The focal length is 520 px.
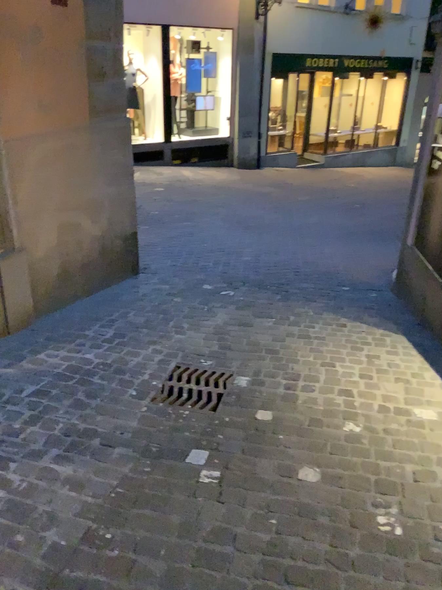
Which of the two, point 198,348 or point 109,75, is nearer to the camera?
point 198,348

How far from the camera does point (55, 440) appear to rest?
2296 millimetres

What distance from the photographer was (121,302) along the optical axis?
407 cm

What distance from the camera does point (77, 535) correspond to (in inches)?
70.8

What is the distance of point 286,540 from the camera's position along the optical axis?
1.80 m

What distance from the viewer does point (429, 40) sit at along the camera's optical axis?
3.98 meters

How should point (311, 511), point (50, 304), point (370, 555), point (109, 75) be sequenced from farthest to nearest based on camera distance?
point (109, 75) > point (50, 304) > point (311, 511) > point (370, 555)

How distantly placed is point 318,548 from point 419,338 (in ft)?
7.31

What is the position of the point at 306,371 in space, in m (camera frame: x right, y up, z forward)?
(0.51, -0.45, 3.09)

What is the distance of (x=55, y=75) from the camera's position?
10.9 ft

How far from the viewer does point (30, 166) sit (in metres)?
3.23

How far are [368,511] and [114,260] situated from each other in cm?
309

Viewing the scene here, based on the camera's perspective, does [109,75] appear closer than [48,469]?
No

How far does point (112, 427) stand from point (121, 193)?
8.07 ft

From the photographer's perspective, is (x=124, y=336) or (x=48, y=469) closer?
(x=48, y=469)

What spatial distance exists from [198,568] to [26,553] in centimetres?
57

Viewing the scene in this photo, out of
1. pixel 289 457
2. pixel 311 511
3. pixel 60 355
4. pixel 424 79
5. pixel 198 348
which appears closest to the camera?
pixel 311 511

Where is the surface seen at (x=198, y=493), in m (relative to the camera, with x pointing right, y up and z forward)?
(-0.09, -0.77, 2.03)

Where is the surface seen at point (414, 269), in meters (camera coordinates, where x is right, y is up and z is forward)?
(1.60, 0.21, 4.31)

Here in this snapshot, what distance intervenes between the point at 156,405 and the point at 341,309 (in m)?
2.00

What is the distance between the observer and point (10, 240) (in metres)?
3.17

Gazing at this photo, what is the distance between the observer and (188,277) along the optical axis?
479cm

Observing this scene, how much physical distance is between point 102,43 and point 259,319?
7.55 ft
